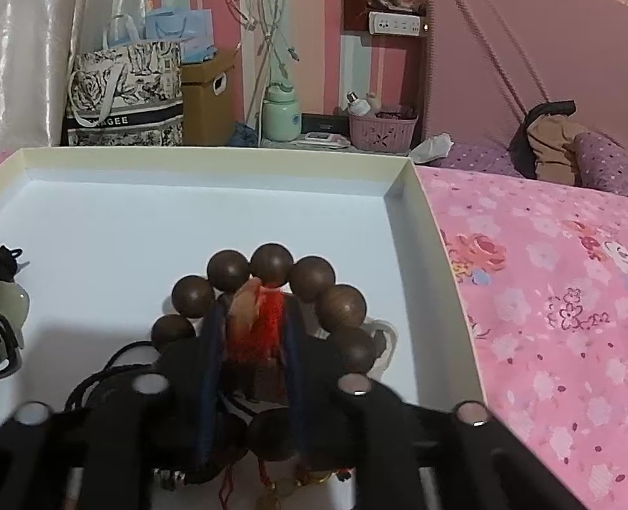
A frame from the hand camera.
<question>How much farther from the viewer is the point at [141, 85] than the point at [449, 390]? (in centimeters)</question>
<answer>52.8 centimetres, approximately.</answer>
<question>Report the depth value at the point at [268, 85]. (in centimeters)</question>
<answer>Depth: 108.8 centimetres.</answer>
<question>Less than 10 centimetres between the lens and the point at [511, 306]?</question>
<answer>no</answer>
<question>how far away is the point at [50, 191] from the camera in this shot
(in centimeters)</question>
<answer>The point at [50, 191] sits about 27.4 centimetres away.</answer>
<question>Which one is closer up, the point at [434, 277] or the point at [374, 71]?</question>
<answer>The point at [434, 277] is closer to the camera.</answer>
